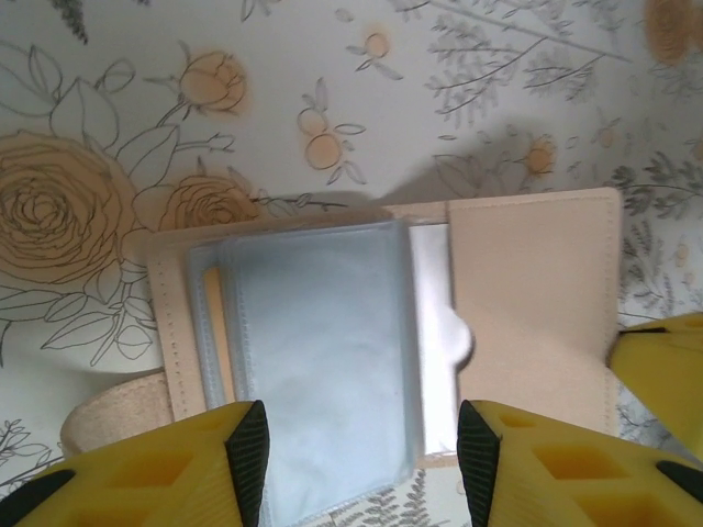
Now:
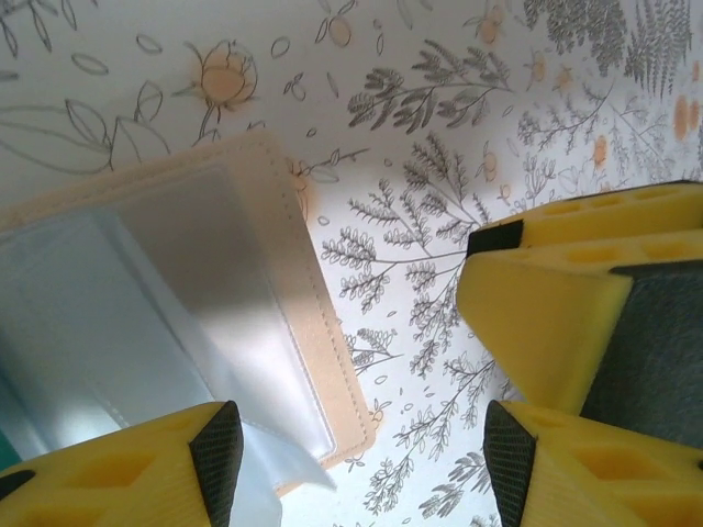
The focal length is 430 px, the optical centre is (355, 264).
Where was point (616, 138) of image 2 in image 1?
out of view
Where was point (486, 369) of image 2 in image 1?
[645, 425]
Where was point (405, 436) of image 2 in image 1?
hidden
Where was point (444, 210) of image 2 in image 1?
[643, 280]
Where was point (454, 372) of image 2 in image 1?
[621, 416]
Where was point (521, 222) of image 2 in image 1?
moved
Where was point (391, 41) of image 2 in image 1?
[635, 148]
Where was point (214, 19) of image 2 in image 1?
[544, 120]
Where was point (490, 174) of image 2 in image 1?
[680, 261]
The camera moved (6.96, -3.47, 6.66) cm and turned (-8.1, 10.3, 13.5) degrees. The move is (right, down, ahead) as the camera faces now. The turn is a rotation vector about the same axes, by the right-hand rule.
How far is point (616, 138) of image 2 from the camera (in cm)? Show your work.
In image 1: out of view, so can't triangulate
Depth ~ 30.3 cm
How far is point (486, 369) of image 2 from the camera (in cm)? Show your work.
In image 1: (645, 425)
Lens distortion: small
Without the rotation = (645, 425) rotated by (8.1, -10.3, -13.5) degrees = (556, 293)
Parallax in y = 293 - 369 = -76 px
Pixels from centre = 293 - 264 = 29 px
Depth = (focal length * move down - pixels from centre * move ahead) / parallax = (430 * (-3.47) - 29 * 6.66) / (-76) = (-1492.1 - 193.14) / (-76) = -1685.24 / (-76) = 22.2 cm
